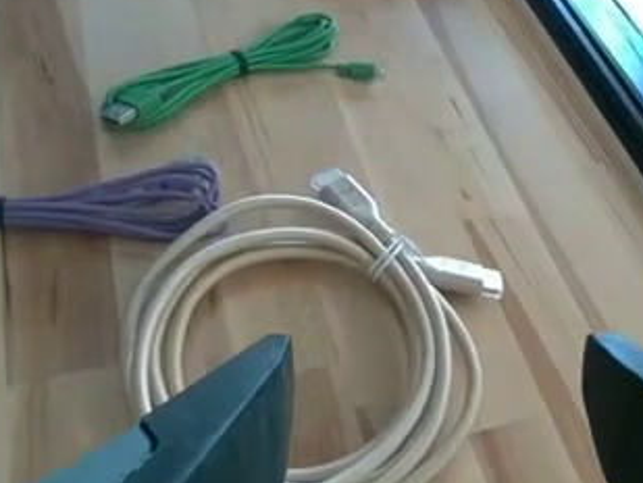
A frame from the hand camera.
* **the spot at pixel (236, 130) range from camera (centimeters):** 37.1
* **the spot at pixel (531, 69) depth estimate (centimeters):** 45.4
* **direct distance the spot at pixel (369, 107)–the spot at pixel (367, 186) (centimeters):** 6.3
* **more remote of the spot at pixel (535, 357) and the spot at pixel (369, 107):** spot at pixel (369, 107)
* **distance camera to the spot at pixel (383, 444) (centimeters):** 26.7
